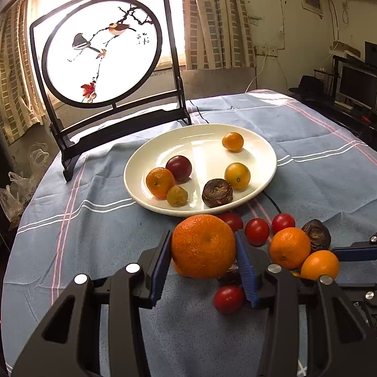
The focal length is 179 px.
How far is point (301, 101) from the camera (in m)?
1.064
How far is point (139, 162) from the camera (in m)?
0.314
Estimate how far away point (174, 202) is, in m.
0.236
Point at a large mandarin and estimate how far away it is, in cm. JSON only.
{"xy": [203, 247], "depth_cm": 9.9}
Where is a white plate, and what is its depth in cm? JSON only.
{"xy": [259, 144], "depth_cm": 31.0}
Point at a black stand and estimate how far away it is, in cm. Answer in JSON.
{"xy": [101, 55], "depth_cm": 26.7}
